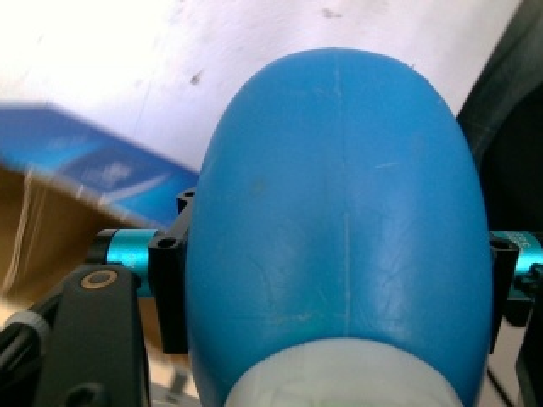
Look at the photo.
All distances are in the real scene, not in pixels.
The distance separating the point at <535, 336> and the point at <272, 34> is roughly 34.8 cm.
The estimated distance from the point at <46, 172> to the point at <355, 80> is 22.7 cm.
From where the picture was taken, the point at <311, 390> is about 5.3 cm away.
